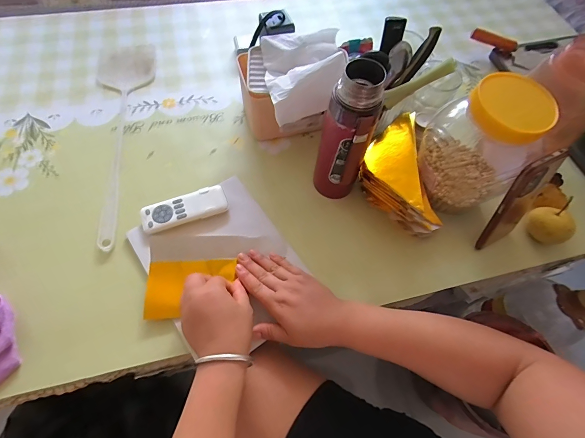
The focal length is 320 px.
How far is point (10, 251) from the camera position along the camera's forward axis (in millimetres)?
457

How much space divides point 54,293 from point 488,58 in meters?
0.911

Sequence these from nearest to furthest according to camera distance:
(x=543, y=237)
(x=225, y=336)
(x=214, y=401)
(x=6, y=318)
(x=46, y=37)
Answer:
(x=214, y=401) → (x=225, y=336) → (x=6, y=318) → (x=543, y=237) → (x=46, y=37)

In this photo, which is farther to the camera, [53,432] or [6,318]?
[53,432]

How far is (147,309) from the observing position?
0.422m

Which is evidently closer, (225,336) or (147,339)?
(225,336)

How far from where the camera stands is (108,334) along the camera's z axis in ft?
1.388

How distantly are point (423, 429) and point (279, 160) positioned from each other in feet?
1.530

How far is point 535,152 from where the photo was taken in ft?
1.368

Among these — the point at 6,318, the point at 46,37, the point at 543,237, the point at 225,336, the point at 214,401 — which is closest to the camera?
the point at 214,401

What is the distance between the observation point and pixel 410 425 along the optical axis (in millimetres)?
462

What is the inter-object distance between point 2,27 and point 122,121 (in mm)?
405

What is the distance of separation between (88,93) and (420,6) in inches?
30.16

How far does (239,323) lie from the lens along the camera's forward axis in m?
0.368

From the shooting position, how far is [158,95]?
0.620 m

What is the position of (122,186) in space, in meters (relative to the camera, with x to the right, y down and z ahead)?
(-0.273, -0.052, 0.516)

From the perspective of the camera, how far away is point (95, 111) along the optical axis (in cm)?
58.9

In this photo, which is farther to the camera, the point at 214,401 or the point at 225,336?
the point at 225,336

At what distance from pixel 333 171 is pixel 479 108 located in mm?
192

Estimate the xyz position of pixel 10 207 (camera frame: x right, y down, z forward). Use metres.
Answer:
(-0.429, -0.018, 0.489)

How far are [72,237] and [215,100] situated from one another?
345 millimetres

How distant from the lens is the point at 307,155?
0.561 metres

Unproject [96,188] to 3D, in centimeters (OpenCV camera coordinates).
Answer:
(-31.4, -4.9, 51.5)
